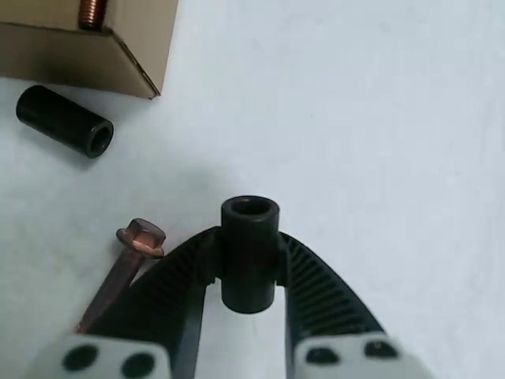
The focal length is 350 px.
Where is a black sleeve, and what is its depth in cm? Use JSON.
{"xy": [249, 264], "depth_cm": 12.5}
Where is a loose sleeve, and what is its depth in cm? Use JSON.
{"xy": [65, 120], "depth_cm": 14.9}
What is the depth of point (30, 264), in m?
0.162
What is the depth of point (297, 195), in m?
0.167
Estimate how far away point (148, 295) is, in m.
0.098
